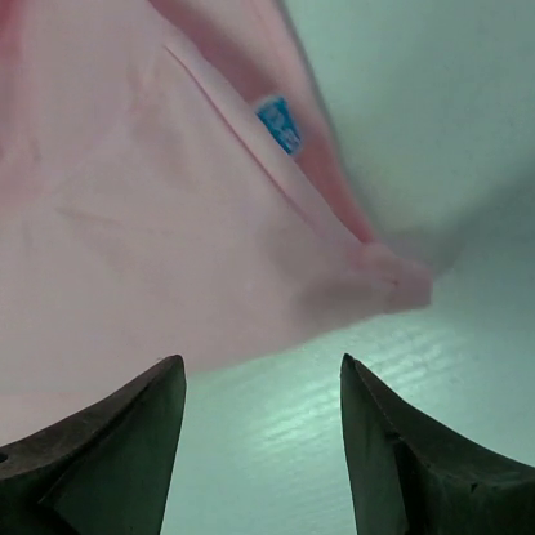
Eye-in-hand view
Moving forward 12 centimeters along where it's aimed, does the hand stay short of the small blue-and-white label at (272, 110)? no
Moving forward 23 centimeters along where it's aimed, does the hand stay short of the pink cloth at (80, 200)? no
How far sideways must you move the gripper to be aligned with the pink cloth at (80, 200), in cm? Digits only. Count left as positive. 8.6
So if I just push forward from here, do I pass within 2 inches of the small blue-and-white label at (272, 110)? yes
